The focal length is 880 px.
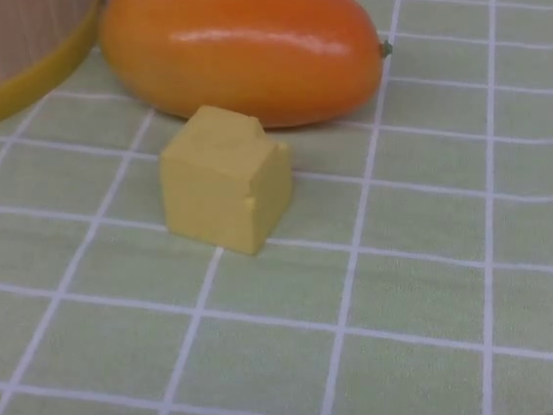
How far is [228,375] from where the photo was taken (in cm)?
27.0

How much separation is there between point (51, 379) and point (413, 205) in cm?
14.5

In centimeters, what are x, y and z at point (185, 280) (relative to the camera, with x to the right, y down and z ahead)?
(-3.1, 2.5, 30.3)

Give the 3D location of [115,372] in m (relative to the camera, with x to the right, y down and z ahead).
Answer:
(-0.050, 0.051, 0.272)

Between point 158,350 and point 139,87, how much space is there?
129 millimetres

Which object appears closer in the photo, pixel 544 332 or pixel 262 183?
pixel 544 332

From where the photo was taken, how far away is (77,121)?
378mm

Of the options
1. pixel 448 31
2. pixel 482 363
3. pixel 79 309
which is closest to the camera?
pixel 482 363

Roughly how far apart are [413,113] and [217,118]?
0.101 meters

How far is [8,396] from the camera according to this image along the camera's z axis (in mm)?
266

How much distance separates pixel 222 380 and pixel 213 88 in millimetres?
129

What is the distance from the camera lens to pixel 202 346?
0.279 metres

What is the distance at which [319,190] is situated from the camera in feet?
1.115

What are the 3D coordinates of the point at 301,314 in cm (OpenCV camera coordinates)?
(0.8, 3.5, 28.9)

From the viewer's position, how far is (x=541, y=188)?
33.8cm

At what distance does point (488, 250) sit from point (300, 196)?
7.4 centimetres

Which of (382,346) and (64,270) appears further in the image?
(64,270)

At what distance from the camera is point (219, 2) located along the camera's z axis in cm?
35.0

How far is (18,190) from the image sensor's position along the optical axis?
34.3cm

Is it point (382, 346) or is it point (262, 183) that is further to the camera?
point (262, 183)

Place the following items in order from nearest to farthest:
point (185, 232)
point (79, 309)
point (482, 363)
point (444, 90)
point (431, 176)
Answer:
point (482, 363), point (79, 309), point (185, 232), point (431, 176), point (444, 90)

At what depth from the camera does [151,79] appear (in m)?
0.358

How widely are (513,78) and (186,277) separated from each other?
0.612 feet
